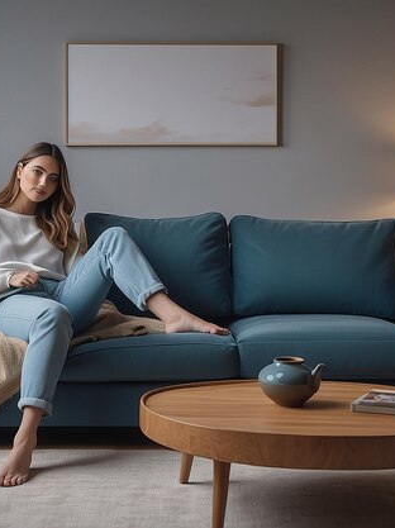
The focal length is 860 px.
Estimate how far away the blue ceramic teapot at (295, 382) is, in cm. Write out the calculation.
Edge pixels: (257, 382), (321, 382)
Real size ≈ 15.9 cm
Apparent size = 321 − 257 = 64 px
Distance = focal length × real size / apparent size = 860 × 15.9 / 64 = 213.7 cm
